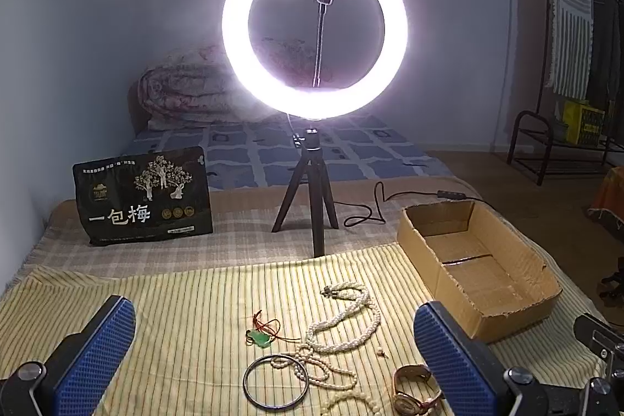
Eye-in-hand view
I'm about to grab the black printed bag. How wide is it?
15.0 cm
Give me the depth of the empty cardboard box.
47.2 cm
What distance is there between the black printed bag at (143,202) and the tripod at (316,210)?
28.9 cm
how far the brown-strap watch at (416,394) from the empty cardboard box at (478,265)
27.2 cm
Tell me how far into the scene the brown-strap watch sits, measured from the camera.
30.0 cm
